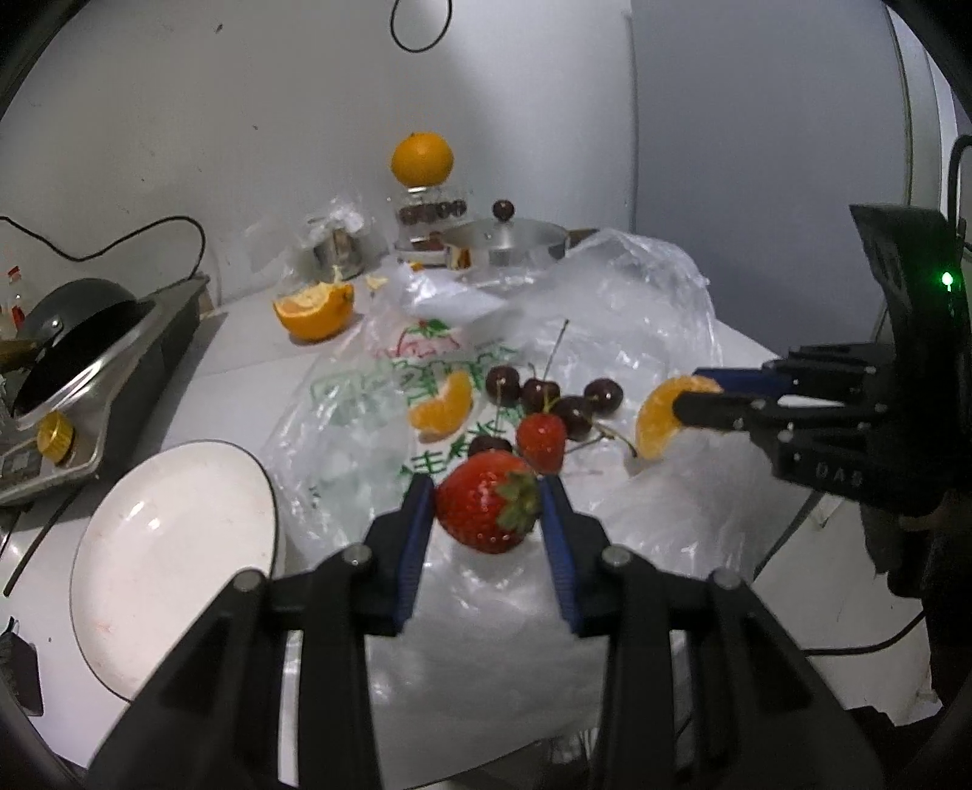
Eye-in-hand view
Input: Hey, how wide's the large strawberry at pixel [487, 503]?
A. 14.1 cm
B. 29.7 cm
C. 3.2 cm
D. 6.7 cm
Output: C
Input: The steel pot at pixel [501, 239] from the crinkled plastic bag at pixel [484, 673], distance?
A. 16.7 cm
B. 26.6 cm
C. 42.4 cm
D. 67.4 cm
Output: C
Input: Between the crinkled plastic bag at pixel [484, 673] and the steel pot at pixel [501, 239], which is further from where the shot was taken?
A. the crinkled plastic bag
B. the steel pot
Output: B
